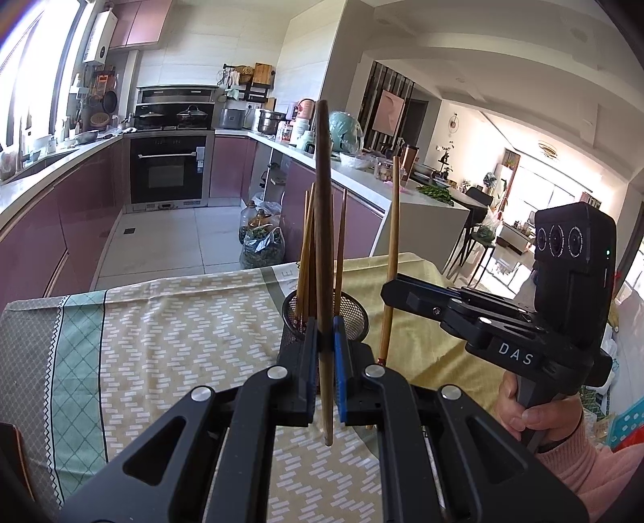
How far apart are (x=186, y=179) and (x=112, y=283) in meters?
1.293

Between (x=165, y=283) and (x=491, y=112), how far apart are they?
4.960 metres

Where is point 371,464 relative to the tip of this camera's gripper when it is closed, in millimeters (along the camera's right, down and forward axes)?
(50, 181, 61)

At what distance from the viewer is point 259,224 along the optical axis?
1.675 m

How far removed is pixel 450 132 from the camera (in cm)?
412.4

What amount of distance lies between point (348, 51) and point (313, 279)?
2056mm

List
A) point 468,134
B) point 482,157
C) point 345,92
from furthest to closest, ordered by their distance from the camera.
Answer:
point 482,157 → point 468,134 → point 345,92

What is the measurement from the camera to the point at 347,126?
1590 millimetres

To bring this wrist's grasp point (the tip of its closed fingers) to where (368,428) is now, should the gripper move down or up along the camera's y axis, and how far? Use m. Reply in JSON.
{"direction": "down", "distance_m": 0.154}

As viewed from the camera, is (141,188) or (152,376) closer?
(152,376)

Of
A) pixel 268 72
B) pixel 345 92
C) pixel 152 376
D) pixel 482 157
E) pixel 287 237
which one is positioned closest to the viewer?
pixel 152 376

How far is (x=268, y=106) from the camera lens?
2.375 m

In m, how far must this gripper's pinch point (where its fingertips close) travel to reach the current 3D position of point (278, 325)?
0.229

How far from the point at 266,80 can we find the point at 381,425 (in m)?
3.129

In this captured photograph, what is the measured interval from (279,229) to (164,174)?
144.2 centimetres

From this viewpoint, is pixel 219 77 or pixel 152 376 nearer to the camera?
pixel 152 376

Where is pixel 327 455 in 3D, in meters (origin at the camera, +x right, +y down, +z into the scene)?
(0.004, 0.201, 0.197)

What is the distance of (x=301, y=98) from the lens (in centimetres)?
184.0

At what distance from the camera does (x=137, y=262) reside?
4.528 feet

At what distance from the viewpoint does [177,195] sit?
2.080 metres

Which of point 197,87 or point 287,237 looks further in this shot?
point 197,87

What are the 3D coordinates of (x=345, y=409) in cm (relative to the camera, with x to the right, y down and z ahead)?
(0.7, 4.6, 6.7)

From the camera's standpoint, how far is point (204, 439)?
5.0 cm

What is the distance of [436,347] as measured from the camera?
362 mm

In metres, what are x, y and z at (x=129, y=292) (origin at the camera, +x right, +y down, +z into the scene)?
(-0.296, 0.048, 0.290)

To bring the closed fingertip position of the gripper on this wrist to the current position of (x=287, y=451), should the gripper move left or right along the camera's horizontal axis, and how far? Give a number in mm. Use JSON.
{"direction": "left", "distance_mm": 37}

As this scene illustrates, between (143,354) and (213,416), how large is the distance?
0.862ft
